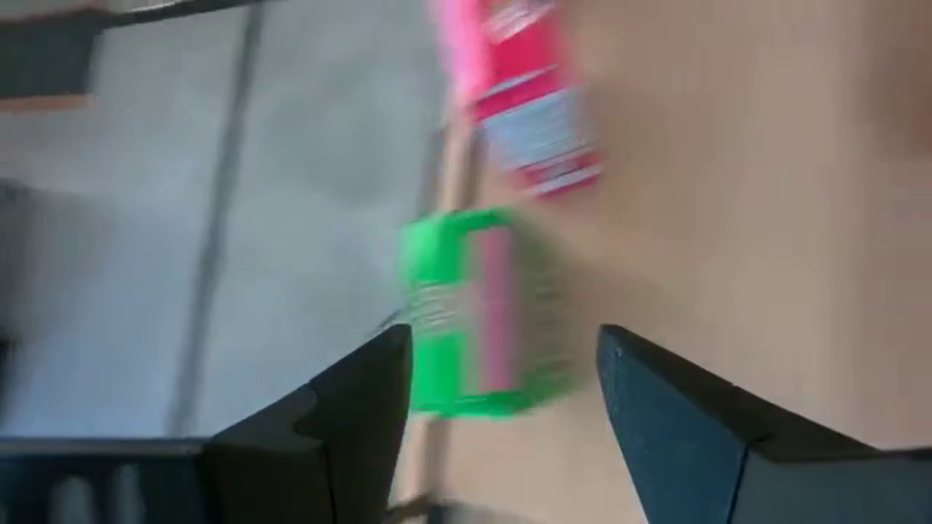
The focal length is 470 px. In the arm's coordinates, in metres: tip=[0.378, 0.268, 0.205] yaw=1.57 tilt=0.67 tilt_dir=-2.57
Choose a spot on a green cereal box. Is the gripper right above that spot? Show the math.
Green cereal box: pixel (481, 315)
Going straight down, the gripper lands at: (607, 356)
Offset right in the image: about -0.024 m
Offset up in the image: about 0.013 m
Image right, in the arm's axes = (cos(yaw), sin(yaw)) = (cos(1.57), sin(1.57)) = (0.001, 1.000)
Image up, in the arm's axes = (-sin(yaw), cos(yaw)) = (-1.000, 0.001)
Move = offset right * image right + offset up * image up = -0.024 * (0.001, 1.000) + 0.013 * (-1.000, 0.001) = (-0.013, -0.024) m
Goal = tip + move = (0.378, 0.268) + (-0.013, -0.024) = (0.365, 0.244) m
Distance to move = sqrt((-0.013)^2 + (-0.024)^2) = 0.027 m
Lined up (within 0.02 m)? 0.027 >= 0.02, so no
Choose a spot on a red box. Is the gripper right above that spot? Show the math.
Red box: pixel (526, 101)
Going straight down, the gripper lands at: (607, 356)
Offset right in the image: about -0.007 m
Offset up in the image: about 0.089 m
Image right, in the arm's axes = (cos(yaw), sin(yaw)) = (cos(1.57), sin(1.57)) = (0.001, 1.000)
Image up, in the arm's axes = (-sin(yaw), cos(yaw)) = (-1.000, 0.001)
Move = offset right * image right + offset up * image up = -0.007 * (0.001, 1.000) + 0.089 * (-1.000, 0.001) = (-0.089, -0.007) m
Goal = tip + move = (0.378, 0.268) + (-0.089, -0.007) = (0.289, 0.261) m
Distance to move = sqrt((-0.089)^2 + (-0.007)^2) = 0.089 m
Lined up (within 0.02 m)? 0.089 >= 0.02, so no
